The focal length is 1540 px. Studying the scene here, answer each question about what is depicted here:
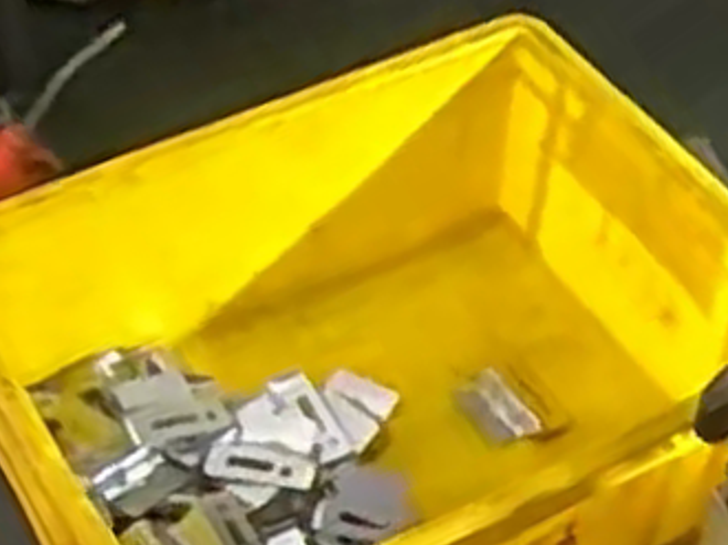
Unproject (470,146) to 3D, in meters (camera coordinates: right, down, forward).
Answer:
(0.056, -0.065, 0.813)

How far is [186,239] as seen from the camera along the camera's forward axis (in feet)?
2.53

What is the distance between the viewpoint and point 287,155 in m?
0.78

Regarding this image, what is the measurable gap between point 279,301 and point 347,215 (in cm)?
6.0

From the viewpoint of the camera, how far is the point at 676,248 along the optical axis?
0.74 meters

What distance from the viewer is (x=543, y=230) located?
836 mm

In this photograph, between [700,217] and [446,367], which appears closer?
[700,217]

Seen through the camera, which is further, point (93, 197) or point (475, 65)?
point (475, 65)

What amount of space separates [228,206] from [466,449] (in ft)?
0.57

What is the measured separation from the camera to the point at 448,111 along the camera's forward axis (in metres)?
0.80

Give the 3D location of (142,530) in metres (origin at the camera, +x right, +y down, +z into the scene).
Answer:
(-0.099, 0.115, 0.679)

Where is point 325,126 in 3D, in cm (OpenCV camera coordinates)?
(-2.0, -7.3, 77.6)

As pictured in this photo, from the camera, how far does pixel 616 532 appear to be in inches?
27.00

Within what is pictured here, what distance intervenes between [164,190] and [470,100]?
0.556 ft

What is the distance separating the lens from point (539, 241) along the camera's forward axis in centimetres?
83.9

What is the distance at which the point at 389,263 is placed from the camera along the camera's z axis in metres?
0.83

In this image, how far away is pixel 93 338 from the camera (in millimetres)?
794

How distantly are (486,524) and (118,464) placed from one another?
19.9 cm

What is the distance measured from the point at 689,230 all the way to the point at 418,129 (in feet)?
0.50

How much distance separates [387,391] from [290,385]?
0.185 ft
